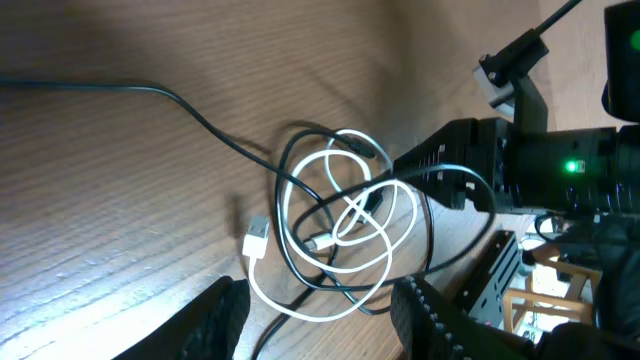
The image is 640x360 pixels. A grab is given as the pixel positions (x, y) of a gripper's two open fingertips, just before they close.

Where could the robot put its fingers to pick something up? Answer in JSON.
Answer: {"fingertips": [[322, 132], [326, 175]]}

